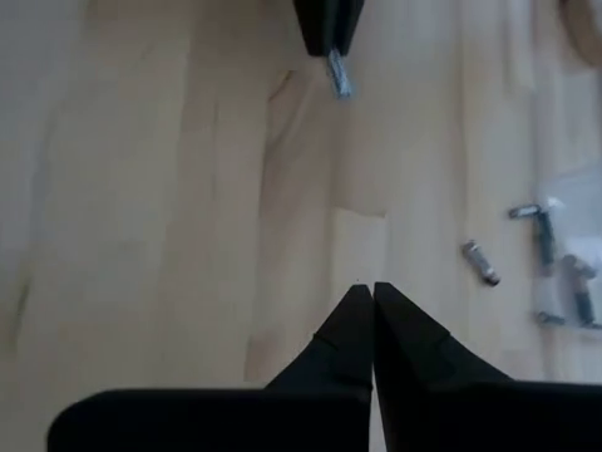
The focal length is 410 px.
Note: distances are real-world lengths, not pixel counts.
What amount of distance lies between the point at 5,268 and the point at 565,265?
1.478ft

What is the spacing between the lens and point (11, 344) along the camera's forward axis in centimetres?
14.9

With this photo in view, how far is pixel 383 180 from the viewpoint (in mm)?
269

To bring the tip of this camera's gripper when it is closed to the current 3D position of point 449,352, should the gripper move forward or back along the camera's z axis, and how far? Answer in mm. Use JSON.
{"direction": "back", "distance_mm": 43}

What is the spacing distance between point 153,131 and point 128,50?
0.124 feet

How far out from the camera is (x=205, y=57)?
0.209 metres

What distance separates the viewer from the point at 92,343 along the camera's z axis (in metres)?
0.163

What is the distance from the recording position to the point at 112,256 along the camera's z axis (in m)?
0.172

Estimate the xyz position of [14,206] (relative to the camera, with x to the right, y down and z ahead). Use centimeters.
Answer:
(-10.6, -0.7, 15.6)

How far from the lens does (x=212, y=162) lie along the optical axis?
20.3 cm

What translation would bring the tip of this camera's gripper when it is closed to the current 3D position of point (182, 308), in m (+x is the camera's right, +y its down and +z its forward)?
(-0.069, 0.017, 0.076)

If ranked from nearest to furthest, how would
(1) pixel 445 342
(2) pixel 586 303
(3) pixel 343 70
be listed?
1. (1) pixel 445 342
2. (3) pixel 343 70
3. (2) pixel 586 303

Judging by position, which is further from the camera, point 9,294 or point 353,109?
point 353,109

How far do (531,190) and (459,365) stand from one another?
15.13 inches

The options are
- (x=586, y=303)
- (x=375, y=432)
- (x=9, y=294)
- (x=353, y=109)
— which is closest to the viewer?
(x=9, y=294)

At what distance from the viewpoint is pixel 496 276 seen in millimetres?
316

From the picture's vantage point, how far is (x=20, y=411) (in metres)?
0.147

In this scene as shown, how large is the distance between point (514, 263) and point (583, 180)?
106mm

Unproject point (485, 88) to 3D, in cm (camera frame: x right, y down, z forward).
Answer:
(16.9, -12.5, 36.2)

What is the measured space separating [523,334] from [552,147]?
0.702ft

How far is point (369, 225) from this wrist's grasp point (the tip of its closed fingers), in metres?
0.151

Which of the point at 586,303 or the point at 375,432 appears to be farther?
the point at 586,303

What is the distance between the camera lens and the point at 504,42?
0.398 m

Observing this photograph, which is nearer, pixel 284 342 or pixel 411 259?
pixel 284 342

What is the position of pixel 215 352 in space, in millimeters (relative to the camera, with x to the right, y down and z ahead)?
(-39, 58, 189)

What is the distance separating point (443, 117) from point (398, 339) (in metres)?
0.286

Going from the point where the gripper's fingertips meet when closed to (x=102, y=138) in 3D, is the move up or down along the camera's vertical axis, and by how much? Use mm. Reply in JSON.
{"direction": "up", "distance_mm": 56}
